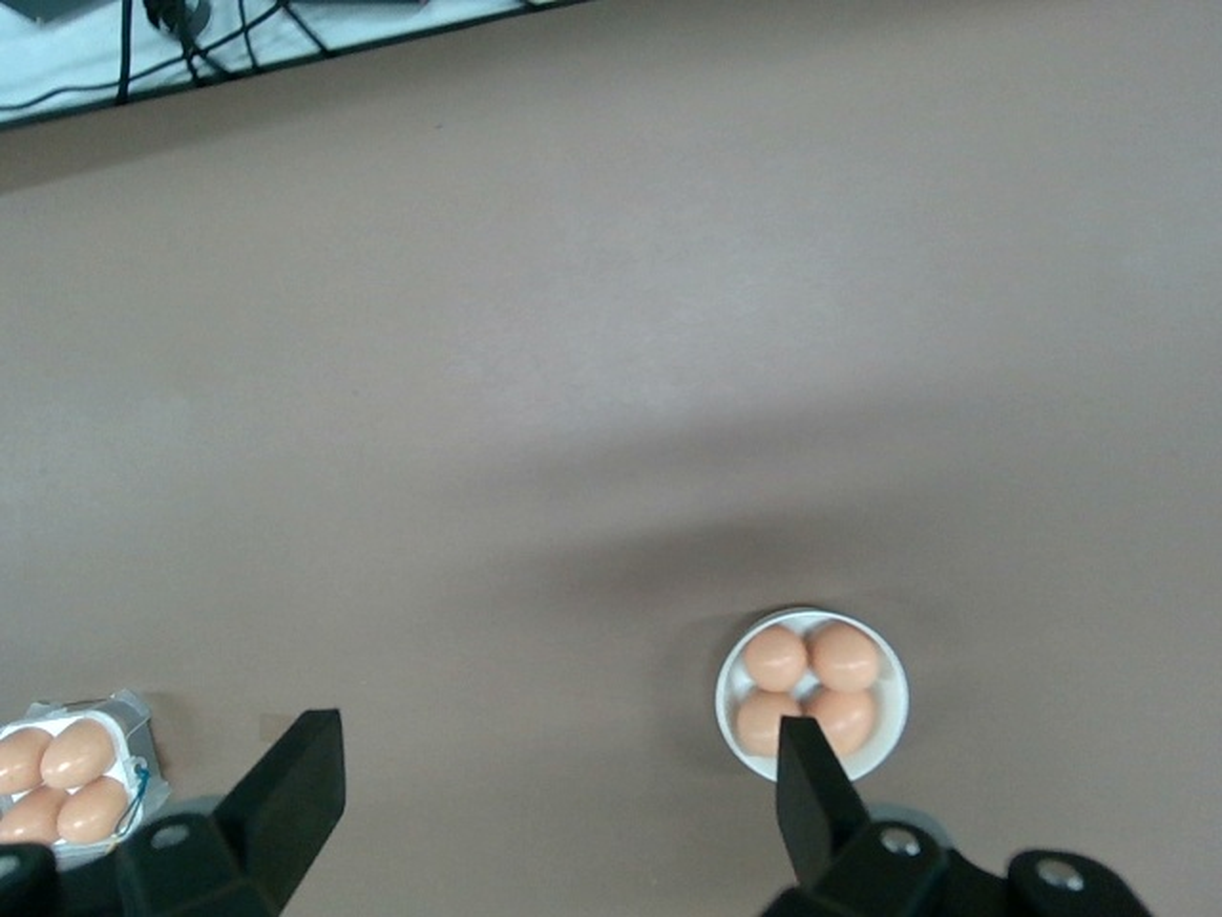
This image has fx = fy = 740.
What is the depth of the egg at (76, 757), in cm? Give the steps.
Real span ≈ 4.1 cm
Endpoints: (63, 730), (88, 781)
Apparent span = √((88 - 63)² + (781 - 730)²) = 57 px
Depth = focal length × real span / apparent span = 740 × 4.1 / 57 = 53.2 cm
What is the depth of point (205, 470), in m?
0.537
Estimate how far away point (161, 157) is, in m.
0.514
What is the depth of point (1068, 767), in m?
0.509
